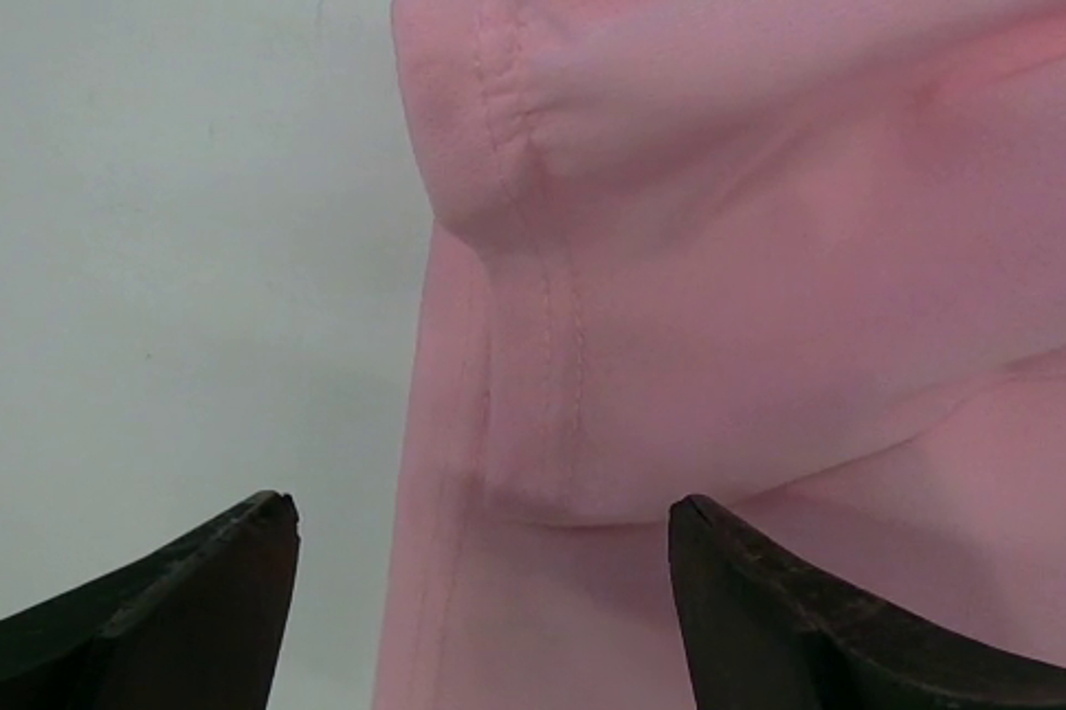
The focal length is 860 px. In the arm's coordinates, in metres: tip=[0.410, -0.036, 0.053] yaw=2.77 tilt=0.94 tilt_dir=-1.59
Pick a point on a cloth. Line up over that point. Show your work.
Cloth: pixel (814, 168)
Going straight down, the gripper lands at: (550, 490)
Gap right in the image ≈ 0.053 m
Gap up in the image ≈ 0.059 m
Image right, in the arm's axes = (cos(yaw), sin(yaw)) = (cos(2.77), sin(2.77)) = (-0.932, 0.363)
Image up, in the arm's axes = (-sin(yaw), cos(yaw)) = (-0.363, -0.932)
Move = gap right × image right + gap up × image up = 0.053 × (-0.932, 0.363) + 0.059 × (-0.363, -0.932) = (-0.071, -0.036) m
Goal = tip + move = (0.410, -0.036) + (-0.071, -0.036) = (0.339, -0.072) m
Distance to move = √((-0.071)² + (-0.036)²) = 0.080 m
Lined up already (within 0.02 m)? 0.080 ≥ 0.02, so no
